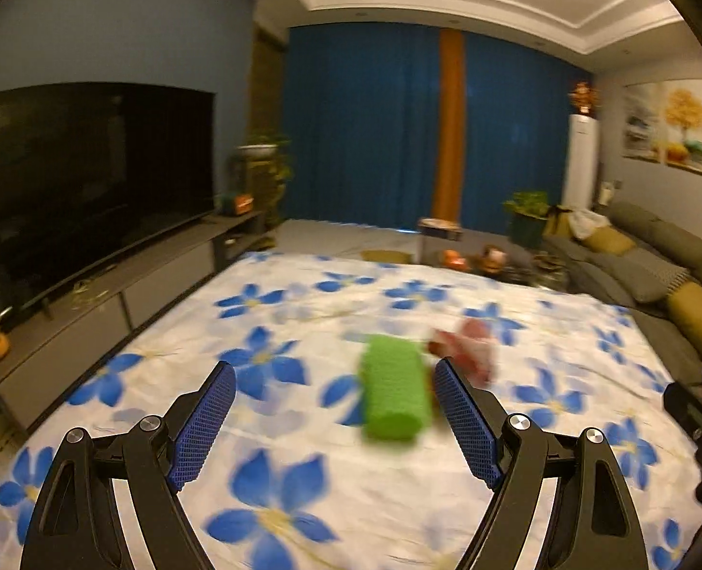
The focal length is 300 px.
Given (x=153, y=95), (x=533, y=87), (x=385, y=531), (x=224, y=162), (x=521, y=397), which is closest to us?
(x=385, y=531)

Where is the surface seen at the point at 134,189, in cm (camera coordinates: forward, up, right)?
(107.2, 46.5, -102.8)

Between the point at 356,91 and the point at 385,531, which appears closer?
the point at 385,531

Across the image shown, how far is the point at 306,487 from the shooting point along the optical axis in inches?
6.66

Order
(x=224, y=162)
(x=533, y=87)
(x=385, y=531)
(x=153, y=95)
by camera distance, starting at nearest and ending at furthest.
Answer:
1. (x=385, y=531)
2. (x=153, y=95)
3. (x=224, y=162)
4. (x=533, y=87)

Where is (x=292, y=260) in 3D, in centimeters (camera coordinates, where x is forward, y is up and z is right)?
(54.0, 4.6, -10.8)

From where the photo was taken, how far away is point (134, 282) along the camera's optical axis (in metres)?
0.957

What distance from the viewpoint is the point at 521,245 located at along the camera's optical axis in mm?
1130

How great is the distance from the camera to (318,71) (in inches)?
99.62

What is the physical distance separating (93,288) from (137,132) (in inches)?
29.49

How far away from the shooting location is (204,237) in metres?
1.453

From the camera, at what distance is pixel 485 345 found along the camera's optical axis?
22.6 cm

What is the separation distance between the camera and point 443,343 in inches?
9.83

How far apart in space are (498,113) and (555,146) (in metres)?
0.747

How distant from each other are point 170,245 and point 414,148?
242.5 cm

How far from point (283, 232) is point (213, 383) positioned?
2.858 m

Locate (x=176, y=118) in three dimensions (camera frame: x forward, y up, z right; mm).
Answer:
(1190, 903, -925)

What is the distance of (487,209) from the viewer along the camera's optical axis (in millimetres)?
2800

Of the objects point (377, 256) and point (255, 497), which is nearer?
point (255, 497)

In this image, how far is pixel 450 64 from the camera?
7.435ft

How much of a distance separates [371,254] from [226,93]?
1.682m

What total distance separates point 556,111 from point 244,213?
3.291 metres

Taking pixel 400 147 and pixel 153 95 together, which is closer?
pixel 153 95
